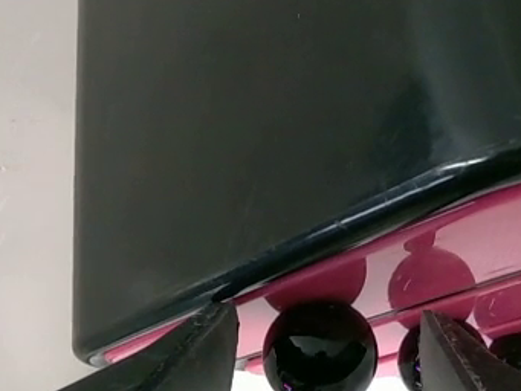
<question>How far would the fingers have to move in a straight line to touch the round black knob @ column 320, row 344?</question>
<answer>about 0.8 cm</answer>
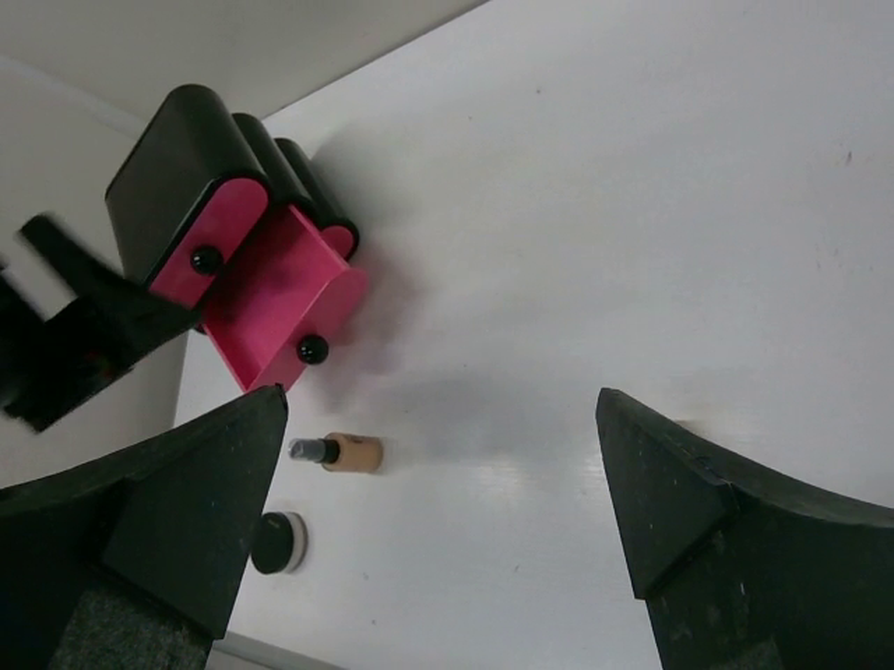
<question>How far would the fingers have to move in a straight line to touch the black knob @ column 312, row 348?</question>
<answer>about 39.1 cm</answer>
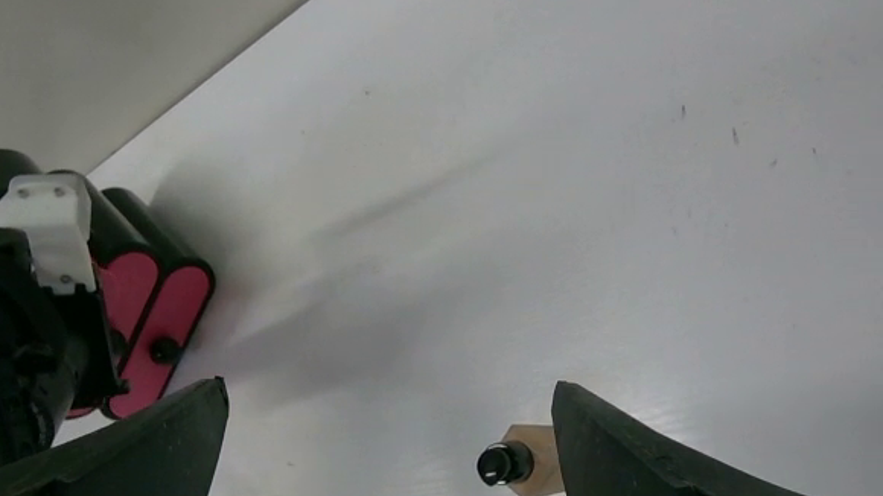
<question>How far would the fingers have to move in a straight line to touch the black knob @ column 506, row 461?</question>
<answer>about 18.2 cm</answer>
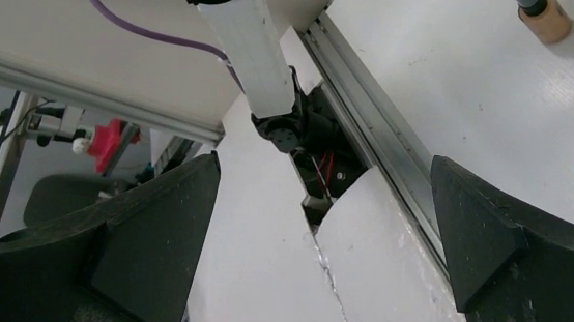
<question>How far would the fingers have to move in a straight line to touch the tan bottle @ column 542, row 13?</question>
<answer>about 34.1 cm</answer>
